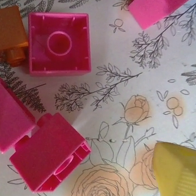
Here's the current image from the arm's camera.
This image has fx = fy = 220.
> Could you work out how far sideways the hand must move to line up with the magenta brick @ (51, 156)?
0.009m to the left.
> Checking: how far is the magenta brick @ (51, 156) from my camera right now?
0.096m.
